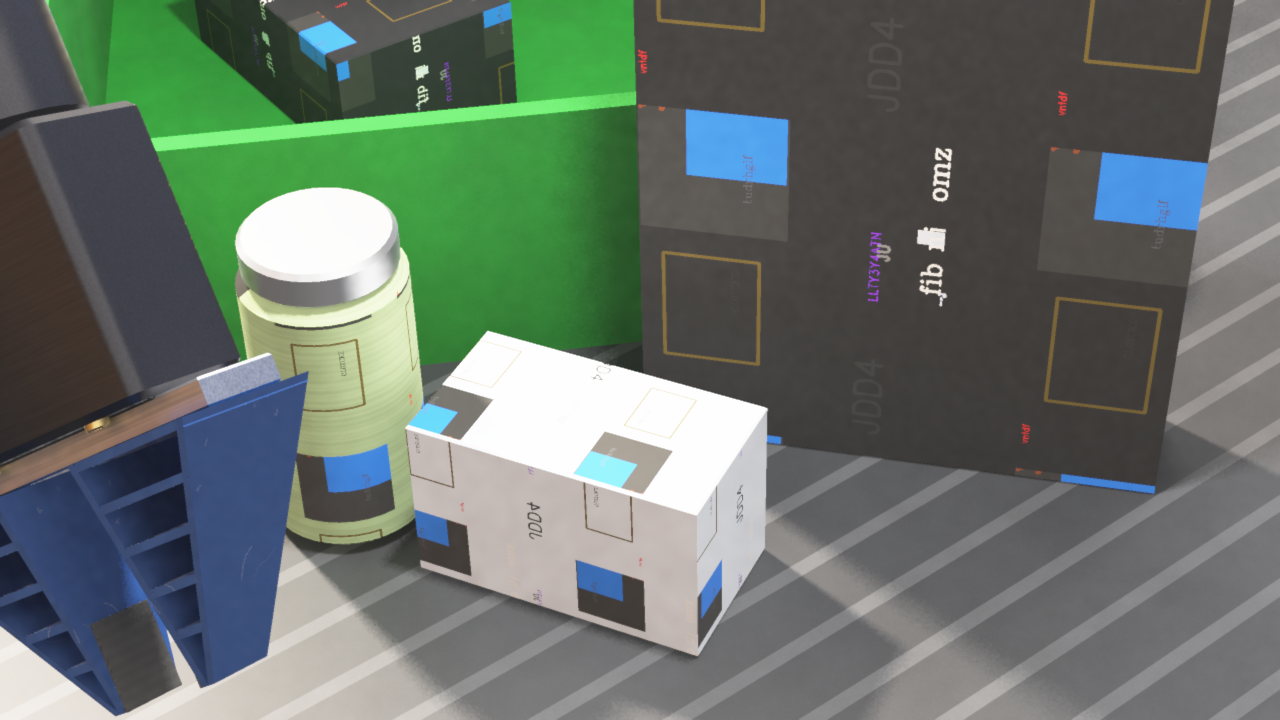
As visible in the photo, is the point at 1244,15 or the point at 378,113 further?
the point at 1244,15

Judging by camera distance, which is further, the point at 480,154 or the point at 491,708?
the point at 480,154

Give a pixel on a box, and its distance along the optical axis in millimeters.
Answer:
(590, 489), 781 millimeters

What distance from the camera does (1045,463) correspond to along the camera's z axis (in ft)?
2.87

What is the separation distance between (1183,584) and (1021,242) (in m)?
0.14

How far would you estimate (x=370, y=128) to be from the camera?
875mm

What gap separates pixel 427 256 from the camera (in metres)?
0.92

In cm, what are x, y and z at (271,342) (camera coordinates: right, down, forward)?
(-13.3, -0.6, 79.7)

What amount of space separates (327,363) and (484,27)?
0.32m

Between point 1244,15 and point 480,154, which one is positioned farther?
point 1244,15

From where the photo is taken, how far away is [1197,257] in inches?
39.31

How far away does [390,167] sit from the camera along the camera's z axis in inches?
34.86

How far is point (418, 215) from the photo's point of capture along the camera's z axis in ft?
2.96

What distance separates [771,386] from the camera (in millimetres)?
883

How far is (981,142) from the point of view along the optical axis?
2.599ft

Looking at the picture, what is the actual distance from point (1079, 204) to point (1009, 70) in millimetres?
60

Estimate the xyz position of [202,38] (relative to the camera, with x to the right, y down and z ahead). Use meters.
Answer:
(-0.231, -0.170, 1.163)

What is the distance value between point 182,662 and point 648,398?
198mm
